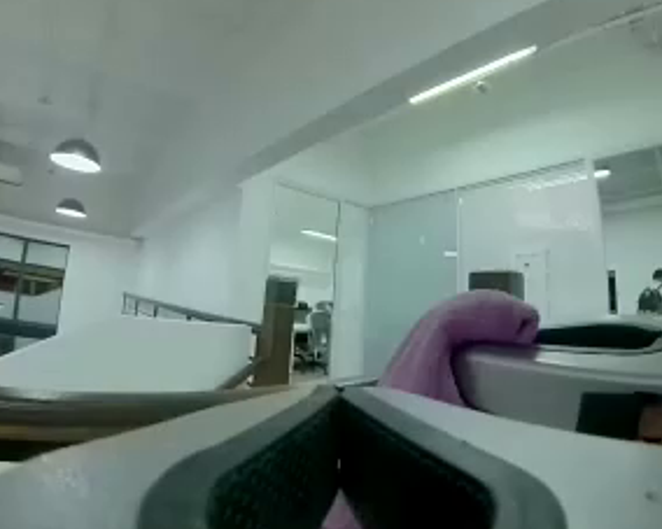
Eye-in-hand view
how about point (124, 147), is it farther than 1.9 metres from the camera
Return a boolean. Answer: True
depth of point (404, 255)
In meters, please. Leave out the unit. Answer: 3.81
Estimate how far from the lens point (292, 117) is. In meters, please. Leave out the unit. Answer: 1.98
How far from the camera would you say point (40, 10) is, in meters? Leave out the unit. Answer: 1.99
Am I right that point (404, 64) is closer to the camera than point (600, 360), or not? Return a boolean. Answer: False
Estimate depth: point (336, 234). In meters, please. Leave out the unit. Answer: 4.15
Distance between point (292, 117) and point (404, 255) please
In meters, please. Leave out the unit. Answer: 2.24
